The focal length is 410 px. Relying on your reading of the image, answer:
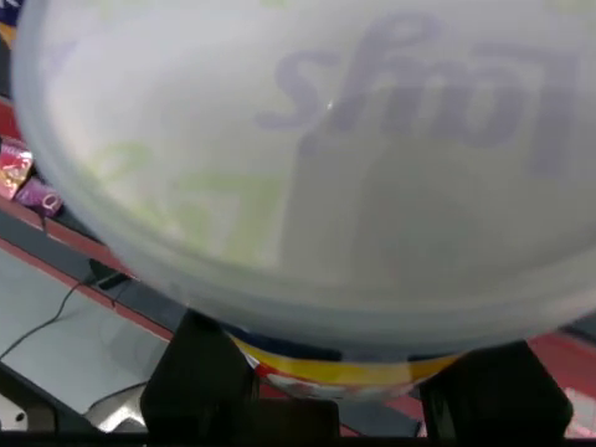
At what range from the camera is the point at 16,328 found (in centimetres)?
124.6

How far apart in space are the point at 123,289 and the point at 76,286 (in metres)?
0.144

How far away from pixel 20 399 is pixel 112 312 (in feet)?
2.970

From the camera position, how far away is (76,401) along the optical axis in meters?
1.141

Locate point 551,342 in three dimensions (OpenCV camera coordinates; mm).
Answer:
(172, 80, 274)

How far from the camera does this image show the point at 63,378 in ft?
3.854

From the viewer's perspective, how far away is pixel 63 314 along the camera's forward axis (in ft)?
4.079

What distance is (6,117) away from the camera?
1.326 feet

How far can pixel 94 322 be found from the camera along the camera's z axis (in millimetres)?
1225

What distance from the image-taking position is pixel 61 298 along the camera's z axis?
1.264 m

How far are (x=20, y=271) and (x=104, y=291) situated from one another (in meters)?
0.365

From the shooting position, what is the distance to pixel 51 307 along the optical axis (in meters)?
1.257

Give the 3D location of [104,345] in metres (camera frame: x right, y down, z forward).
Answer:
(-0.572, 0.363, 1.197)

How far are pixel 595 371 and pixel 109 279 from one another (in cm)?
117.5

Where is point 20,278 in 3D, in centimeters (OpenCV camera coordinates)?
(-89.8, 17.9, 130.4)

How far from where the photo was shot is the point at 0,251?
1.347 meters
